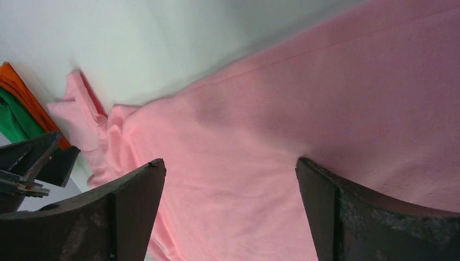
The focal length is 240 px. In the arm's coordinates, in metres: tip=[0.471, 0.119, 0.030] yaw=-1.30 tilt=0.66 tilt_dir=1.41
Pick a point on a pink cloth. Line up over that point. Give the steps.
Pink cloth: pixel (304, 103)
Spot straight below the gripper: (251, 142)
Gap right in the picture ≈ 0.031 m
Gap up in the picture ≈ 0.041 m
Picture right, in the arm's axes = (cos(yaw), sin(yaw)) = (cos(-1.30), sin(-1.30)) = (0.267, -0.964)
Picture up, in the arm's axes = (-sin(yaw), cos(yaw)) = (0.964, 0.267)
Move = gap right × picture right + gap up × picture up = 0.031 × (0.267, -0.964) + 0.041 × (0.964, 0.267) = (0.048, -0.019) m
Target = tip + move = (0.471, 0.119) + (0.048, -0.019) = (0.519, 0.100) m
Length of the move = √(0.048² + (-0.019)²) = 0.052 m
Lined up already (within 0.02 m)? 0.052 ≥ 0.02, so no
